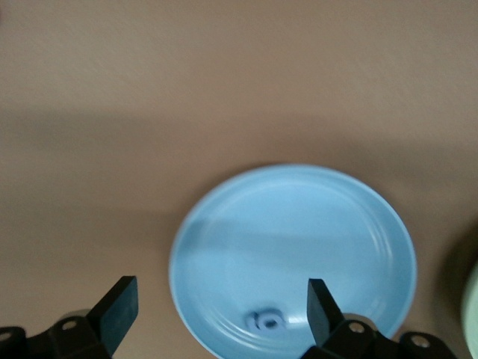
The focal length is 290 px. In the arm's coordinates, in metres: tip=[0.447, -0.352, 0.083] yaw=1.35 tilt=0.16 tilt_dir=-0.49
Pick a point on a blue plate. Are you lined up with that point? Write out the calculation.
Blue plate: at (281, 226)
Where the gripper would land: (233, 232)
Error right in the picture ≈ 0.040 m
Error up in the picture ≈ 0.005 m
Picture right, in the arm's axes = (cos(yaw), sin(yaw)) = (cos(1.35), sin(1.35)) = (0.219, 0.976)
Picture up, in the arm's axes = (-sin(yaw), cos(yaw)) = (-0.976, 0.219)
Move = error right × picture right + error up × picture up = 0.040 × (0.219, 0.976) + 0.005 × (-0.976, 0.219) = (0.004, 0.040) m
Goal = tip + move = (0.447, -0.352) + (0.004, 0.040) = (0.451, -0.312) m
Length of the move = √(0.004² + 0.040²) = 0.040 m
Lined up (within 0.02 m)? 0.040 ≥ 0.02, so no
